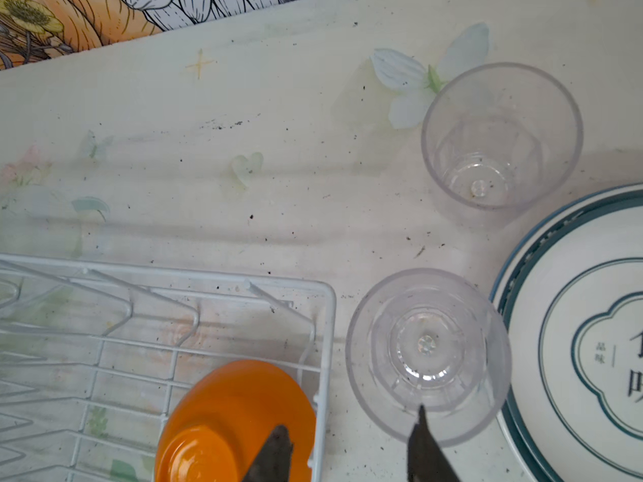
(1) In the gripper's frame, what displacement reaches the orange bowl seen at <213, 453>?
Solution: 7.8 centimeters left, 10.5 centimeters down, 6.9 centimeters forward
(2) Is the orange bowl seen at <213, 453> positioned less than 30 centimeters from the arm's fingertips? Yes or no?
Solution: yes
